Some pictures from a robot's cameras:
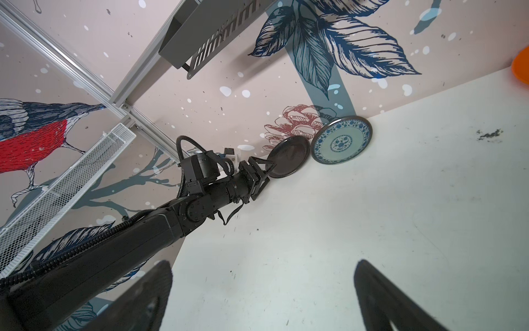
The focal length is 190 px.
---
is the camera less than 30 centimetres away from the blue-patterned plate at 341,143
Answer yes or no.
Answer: No
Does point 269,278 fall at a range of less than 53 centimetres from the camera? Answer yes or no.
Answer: Yes
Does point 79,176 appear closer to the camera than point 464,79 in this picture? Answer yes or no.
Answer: No
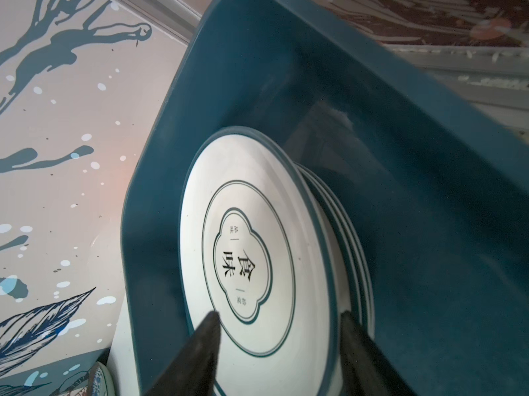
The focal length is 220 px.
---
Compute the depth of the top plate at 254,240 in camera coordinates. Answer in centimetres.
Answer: 15.6 centimetres
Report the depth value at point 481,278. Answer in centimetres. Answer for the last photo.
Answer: 9.5 centimetres
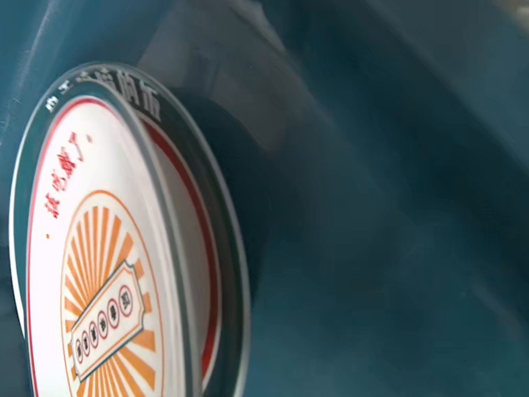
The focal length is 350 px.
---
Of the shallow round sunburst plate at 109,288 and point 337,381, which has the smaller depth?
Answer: Point 337,381
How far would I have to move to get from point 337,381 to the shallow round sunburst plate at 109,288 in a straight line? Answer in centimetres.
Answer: 9.8 centimetres
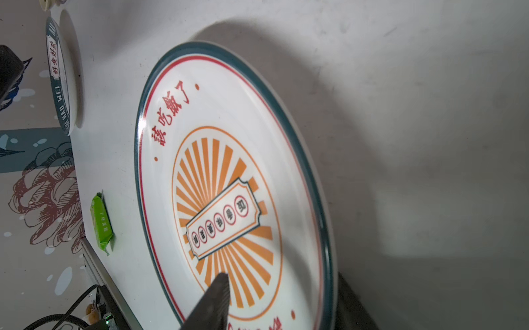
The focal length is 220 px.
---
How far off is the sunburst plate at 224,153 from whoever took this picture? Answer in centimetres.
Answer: 12.8 centimetres
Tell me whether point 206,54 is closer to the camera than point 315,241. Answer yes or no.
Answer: No
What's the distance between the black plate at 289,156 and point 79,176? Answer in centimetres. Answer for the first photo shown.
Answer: 56.7 centimetres
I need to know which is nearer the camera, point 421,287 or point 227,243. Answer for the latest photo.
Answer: Point 421,287
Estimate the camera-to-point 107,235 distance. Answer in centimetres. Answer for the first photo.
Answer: 26.4 centimetres
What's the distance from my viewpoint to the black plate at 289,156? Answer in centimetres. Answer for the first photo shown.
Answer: 55.9 centimetres
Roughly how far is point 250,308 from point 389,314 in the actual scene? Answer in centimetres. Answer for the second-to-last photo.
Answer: 4.6 centimetres
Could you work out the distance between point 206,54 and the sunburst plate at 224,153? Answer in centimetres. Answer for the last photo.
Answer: 4.8 centimetres
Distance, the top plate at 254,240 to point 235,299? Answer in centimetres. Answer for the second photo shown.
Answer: 5.3 centimetres
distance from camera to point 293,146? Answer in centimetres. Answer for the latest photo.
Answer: 7.4 centimetres
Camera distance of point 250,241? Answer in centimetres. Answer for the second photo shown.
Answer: 16.0 centimetres
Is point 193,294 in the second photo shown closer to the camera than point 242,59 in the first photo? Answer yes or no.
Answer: Yes
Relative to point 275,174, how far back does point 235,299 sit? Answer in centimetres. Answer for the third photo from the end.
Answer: 4.6 centimetres
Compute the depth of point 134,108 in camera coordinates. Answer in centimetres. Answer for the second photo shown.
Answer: 34.3 centimetres
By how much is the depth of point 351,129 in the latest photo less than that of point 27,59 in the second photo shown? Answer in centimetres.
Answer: 18.7 centimetres
